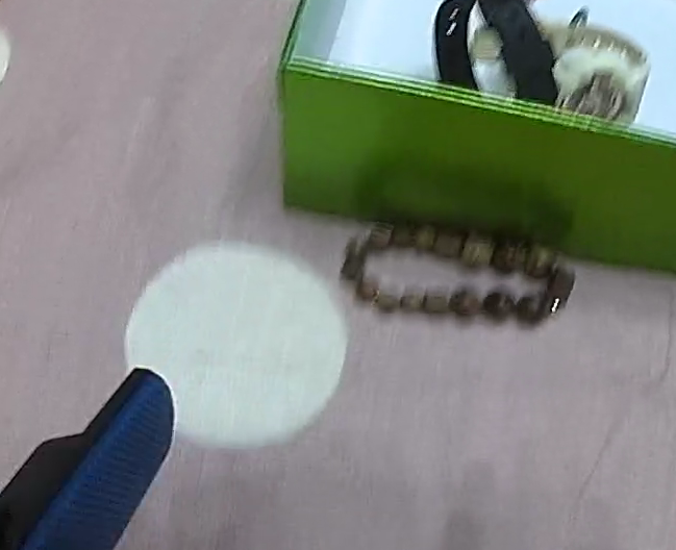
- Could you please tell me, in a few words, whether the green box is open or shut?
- Open at the top
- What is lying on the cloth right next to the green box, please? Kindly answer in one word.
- Bracelet
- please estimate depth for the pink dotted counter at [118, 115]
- 24.8 cm
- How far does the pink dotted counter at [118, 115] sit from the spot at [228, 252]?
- 8.1 cm
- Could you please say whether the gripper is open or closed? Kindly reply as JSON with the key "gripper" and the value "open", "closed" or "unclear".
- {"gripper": "unclear"}
